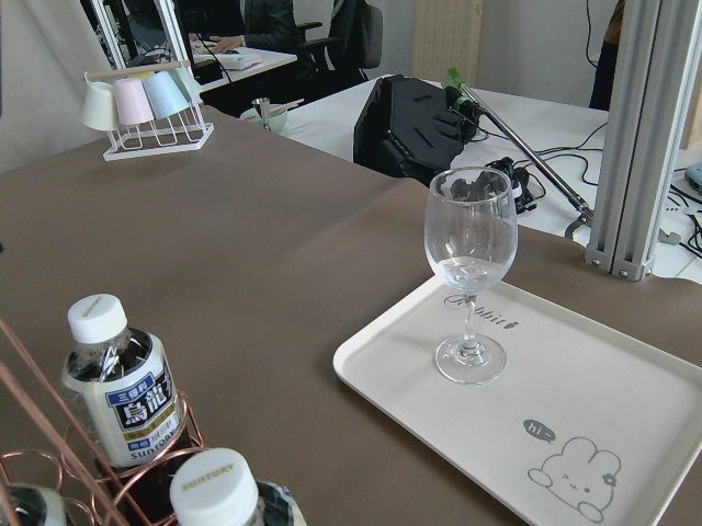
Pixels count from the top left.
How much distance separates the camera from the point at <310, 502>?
I'd estimate 16.2in.
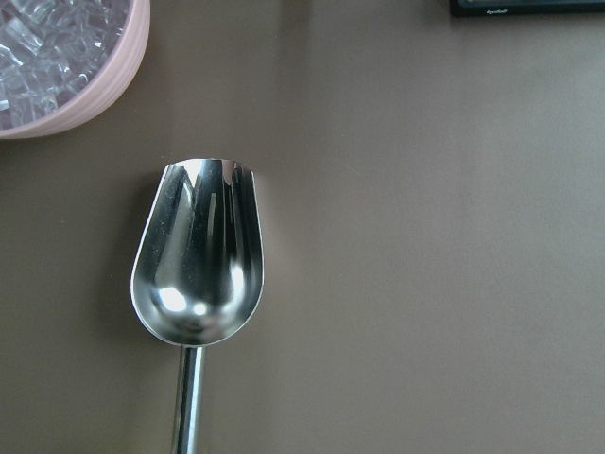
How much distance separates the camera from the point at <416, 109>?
I'd estimate 14.0in.
